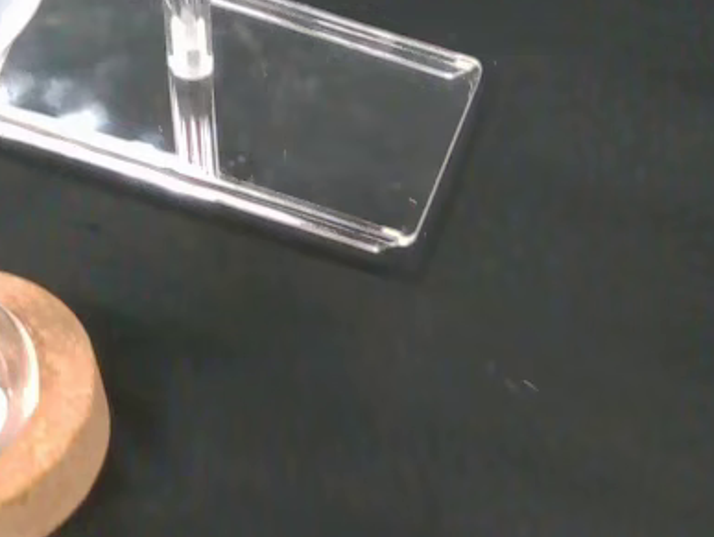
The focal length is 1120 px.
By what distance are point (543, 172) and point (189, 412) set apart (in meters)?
0.155

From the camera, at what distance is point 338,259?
374 mm

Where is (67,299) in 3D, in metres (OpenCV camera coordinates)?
(-0.089, 0.010, 0.358)

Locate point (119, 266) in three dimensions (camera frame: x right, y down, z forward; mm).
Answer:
(-75, -1, 367)

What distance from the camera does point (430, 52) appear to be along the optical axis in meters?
0.432

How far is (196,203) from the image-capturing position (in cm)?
38.3

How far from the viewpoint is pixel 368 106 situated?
0.413 m

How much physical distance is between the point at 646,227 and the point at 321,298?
119 mm

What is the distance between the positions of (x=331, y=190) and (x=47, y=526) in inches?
5.67

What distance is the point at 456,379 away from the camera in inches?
13.80

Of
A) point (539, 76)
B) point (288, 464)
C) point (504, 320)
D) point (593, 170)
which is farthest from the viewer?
point (539, 76)

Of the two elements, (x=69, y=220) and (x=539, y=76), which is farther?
(x=539, y=76)

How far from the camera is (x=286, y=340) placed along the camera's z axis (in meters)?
0.355

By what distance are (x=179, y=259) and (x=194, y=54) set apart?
0.082 meters

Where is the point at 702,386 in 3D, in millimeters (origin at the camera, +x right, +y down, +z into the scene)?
(110, 38, 354)

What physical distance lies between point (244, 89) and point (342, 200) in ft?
0.199

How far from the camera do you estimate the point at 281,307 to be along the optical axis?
362 millimetres

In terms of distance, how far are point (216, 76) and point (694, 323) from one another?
191 mm

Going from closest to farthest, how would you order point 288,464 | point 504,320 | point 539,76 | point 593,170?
point 288,464 → point 504,320 → point 593,170 → point 539,76

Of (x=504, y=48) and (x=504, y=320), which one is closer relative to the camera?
(x=504, y=320)

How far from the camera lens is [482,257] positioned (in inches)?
14.92

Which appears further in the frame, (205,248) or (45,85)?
(45,85)

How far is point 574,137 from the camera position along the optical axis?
41.5 centimetres
